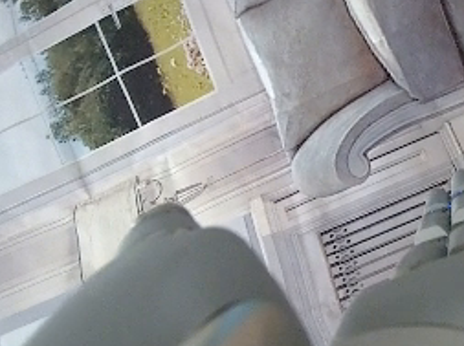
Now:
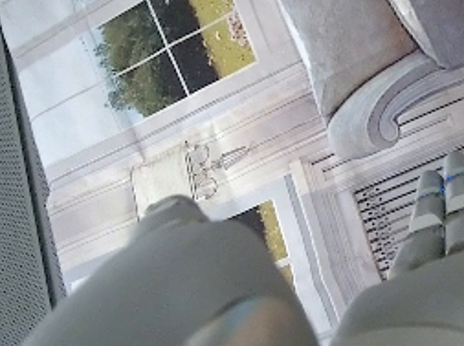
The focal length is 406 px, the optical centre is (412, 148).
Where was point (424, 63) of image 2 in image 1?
[396, 94]
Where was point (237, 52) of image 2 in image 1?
[194, 80]
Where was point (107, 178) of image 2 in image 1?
[47, 217]
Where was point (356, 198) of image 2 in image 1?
[322, 240]
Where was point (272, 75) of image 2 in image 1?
[232, 106]
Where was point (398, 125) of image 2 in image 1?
[369, 160]
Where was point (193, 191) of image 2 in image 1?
hidden
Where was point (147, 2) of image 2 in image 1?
[96, 26]
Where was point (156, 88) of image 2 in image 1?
[105, 119]
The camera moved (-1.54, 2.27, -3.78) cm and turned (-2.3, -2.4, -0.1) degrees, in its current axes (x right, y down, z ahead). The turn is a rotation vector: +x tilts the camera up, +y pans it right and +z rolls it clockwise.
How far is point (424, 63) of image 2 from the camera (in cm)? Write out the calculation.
Match in image 1: (396, 94)
Lens distortion: small, but non-square pixels can throw off triangulation
Estimated depth ~ 56.2 cm
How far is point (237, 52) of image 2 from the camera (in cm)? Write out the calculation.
Match in image 1: (194, 80)
Lens distortion: small, but non-square pixels can throw off triangulation
Estimated depth ~ 61.2 cm
